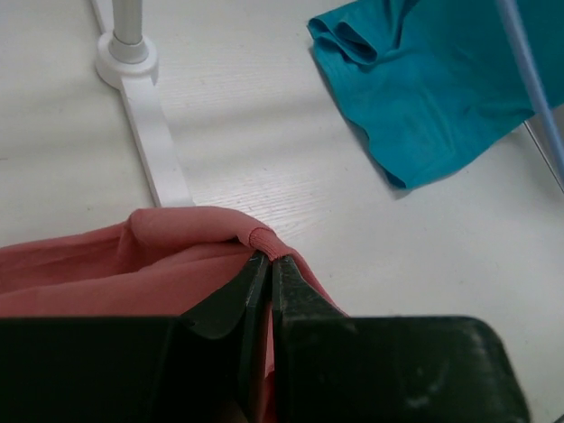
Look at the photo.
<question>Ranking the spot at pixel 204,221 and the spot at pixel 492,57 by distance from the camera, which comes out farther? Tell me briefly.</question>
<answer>The spot at pixel 492,57, by depth.</answer>
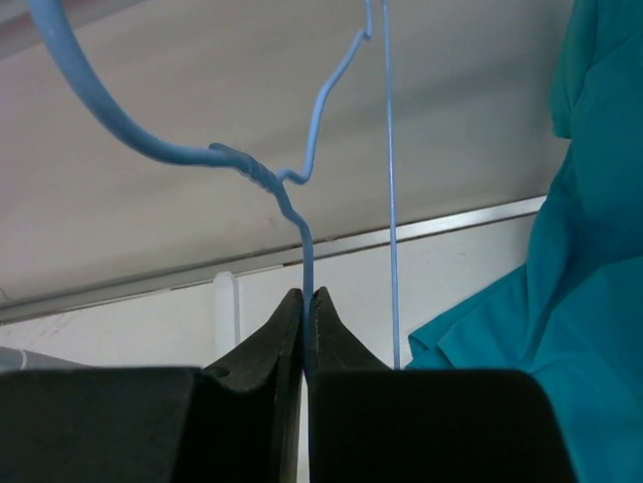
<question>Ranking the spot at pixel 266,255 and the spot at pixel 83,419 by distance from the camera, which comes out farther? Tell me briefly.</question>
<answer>The spot at pixel 266,255, by depth.</answer>
